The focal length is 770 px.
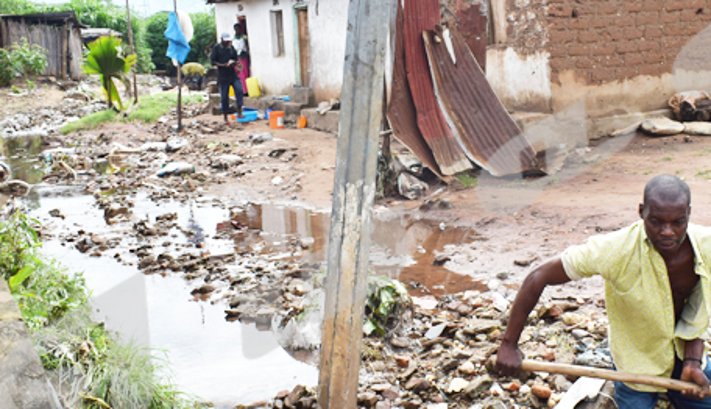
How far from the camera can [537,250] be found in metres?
6.24

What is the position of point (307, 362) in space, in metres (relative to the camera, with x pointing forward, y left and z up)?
(4.76, 0.29, -0.99)

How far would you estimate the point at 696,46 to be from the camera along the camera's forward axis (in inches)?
416

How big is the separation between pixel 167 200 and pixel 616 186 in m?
5.40

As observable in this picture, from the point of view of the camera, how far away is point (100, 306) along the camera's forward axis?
5.84 metres

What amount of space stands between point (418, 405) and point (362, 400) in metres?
0.30

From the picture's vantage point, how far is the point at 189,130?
1589 centimetres

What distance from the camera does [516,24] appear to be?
10274 mm

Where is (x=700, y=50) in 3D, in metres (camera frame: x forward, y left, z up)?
(10.61, -4.83, 2.14)

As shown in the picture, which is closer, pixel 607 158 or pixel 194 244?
pixel 194 244

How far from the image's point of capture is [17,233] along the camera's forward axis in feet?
18.8

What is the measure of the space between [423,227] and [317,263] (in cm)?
145

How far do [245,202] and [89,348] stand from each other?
215 inches

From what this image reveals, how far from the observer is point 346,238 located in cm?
296

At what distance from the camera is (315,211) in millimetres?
8594

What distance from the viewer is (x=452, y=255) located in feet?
21.3

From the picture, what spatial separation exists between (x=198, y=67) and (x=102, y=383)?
2351 cm

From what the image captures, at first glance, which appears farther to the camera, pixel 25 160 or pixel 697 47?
pixel 25 160

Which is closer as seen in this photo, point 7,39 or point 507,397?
point 507,397

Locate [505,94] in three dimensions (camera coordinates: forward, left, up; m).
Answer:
(10.71, -2.10, 1.52)

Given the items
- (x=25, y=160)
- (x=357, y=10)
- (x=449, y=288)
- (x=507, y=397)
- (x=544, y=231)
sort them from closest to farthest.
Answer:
(x=357, y=10)
(x=507, y=397)
(x=449, y=288)
(x=544, y=231)
(x=25, y=160)

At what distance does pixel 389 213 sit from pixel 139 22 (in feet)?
100

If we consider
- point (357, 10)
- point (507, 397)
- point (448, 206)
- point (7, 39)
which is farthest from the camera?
point (7, 39)
